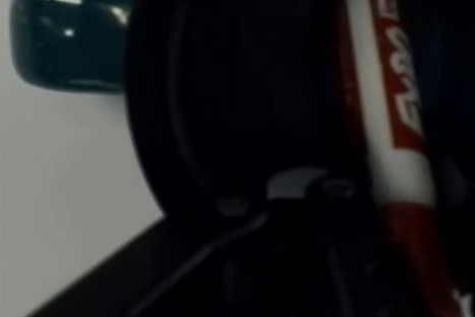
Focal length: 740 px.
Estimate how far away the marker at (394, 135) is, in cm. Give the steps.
True span ≈ 1.2 cm
Endpoints: (363, 142), (422, 130)
Apparent span = √((422 − 363)² + (142 − 130)²) = 60 px
Distance from the camera = focal length × true span / apparent span = 740 × 1.2 / 60 = 14.8 cm
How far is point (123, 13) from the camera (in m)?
0.158
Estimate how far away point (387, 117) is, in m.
0.149
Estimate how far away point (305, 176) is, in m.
0.162
